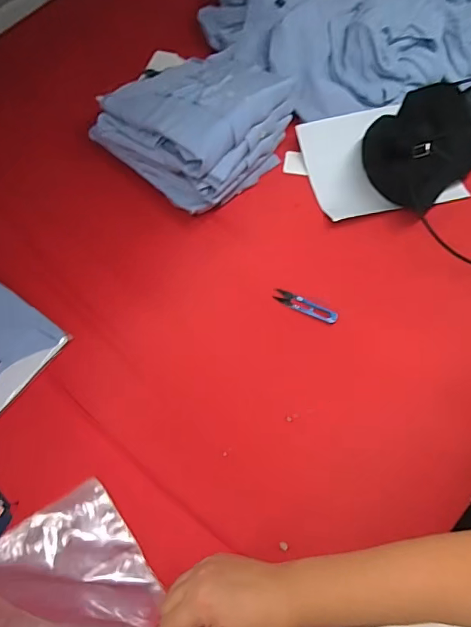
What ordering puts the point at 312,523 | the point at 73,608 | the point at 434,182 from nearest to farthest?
the point at 73,608
the point at 312,523
the point at 434,182

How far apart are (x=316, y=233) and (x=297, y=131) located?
0.20 m

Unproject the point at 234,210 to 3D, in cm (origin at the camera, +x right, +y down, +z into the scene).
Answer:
(-0.5, -16.9, 77.3)

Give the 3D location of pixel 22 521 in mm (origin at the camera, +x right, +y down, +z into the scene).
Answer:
(-284, 277, 518)

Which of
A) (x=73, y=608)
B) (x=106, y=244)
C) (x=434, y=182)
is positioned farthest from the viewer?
(x=434, y=182)

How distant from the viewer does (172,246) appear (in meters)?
0.72

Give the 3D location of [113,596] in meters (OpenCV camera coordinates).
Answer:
(-0.155, 0.358, 0.484)

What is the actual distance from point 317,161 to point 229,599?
2.300 feet

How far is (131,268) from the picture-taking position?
2.257ft

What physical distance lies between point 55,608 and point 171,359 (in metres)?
0.36

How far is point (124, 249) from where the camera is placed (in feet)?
2.33

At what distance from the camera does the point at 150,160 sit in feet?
2.38

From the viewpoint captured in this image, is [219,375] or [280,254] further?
[280,254]

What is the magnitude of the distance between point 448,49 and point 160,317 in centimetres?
74.1

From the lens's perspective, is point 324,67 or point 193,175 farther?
point 324,67

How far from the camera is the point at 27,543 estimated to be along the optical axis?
1.664 ft

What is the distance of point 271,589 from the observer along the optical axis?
0.35 metres

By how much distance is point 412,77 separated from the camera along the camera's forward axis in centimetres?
85.4

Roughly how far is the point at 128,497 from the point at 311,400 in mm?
292

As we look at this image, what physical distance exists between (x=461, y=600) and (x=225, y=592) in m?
0.19

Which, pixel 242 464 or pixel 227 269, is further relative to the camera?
pixel 227 269

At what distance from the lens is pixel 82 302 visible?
65.6 centimetres

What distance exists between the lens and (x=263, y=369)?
63.8 centimetres
